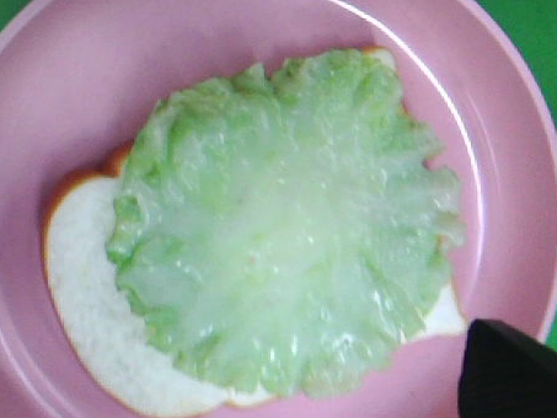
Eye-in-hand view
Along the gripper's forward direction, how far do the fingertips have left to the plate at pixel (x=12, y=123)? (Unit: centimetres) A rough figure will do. 9 centimetres or so.
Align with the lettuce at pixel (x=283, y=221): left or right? Right, as far as I can tell.
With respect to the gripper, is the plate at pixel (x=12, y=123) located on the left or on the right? Left, I think.
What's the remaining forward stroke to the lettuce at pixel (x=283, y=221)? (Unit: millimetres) 79 millimetres or so.
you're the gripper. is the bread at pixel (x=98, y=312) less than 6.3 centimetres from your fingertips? nope
